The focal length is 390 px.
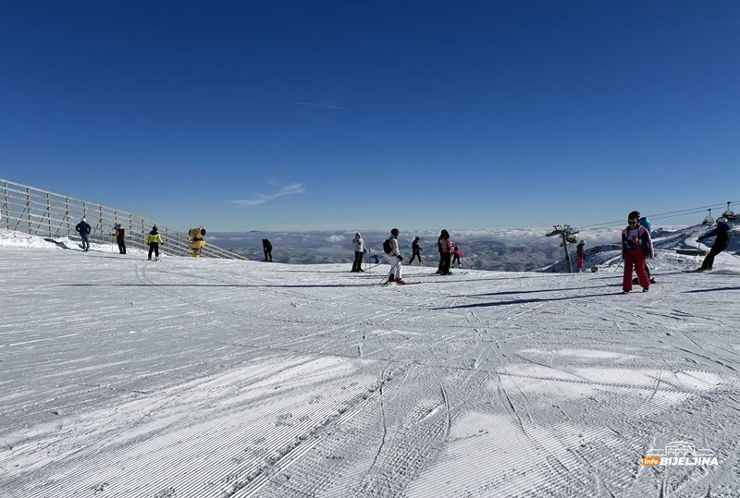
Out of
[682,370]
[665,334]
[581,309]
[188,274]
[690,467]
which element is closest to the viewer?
[690,467]

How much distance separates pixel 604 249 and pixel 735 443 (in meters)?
89.1

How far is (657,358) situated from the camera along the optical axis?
13.0 feet

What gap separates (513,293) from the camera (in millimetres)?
9445

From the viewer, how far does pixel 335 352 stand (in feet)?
14.6

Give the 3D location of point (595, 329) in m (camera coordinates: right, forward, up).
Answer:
(3.09, 5.39, -1.10)

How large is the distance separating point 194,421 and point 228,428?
0.29 meters

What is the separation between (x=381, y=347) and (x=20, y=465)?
3.20 meters

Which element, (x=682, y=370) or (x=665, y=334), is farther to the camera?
(x=665, y=334)

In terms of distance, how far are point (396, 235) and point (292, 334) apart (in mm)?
6629

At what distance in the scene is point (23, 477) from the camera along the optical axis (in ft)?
7.05

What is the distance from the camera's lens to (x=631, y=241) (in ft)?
28.4

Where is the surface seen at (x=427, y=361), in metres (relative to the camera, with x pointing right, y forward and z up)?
(0.60, 4.05, -1.16)

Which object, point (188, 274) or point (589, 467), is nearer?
point (589, 467)

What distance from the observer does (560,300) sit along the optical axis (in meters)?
8.06

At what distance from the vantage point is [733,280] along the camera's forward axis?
32.7 feet

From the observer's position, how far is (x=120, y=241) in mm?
21734

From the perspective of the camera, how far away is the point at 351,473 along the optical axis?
211 cm

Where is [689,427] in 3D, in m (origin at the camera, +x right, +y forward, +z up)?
(2.04, 2.51, -1.14)

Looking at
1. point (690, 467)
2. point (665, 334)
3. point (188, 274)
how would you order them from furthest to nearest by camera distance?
point (188, 274) → point (665, 334) → point (690, 467)

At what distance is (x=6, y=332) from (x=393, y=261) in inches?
344

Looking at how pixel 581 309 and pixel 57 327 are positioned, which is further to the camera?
pixel 581 309

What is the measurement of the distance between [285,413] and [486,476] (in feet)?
4.80
